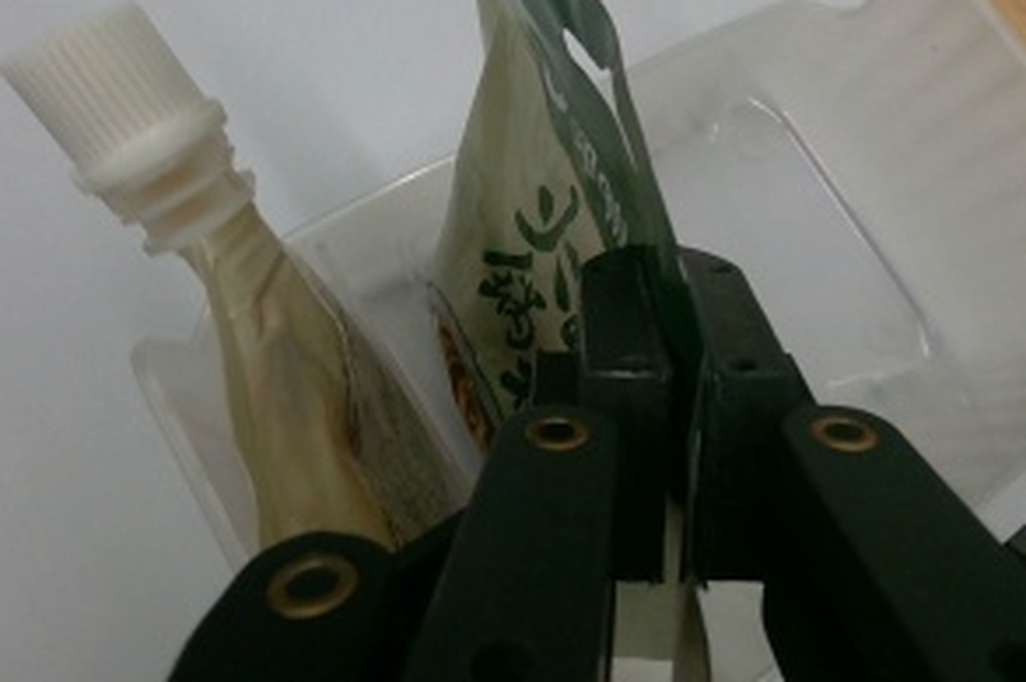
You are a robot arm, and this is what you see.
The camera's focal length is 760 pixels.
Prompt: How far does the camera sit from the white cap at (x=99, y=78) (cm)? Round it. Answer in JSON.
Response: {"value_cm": 9}

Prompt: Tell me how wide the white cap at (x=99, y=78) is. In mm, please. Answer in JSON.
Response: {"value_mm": 16}

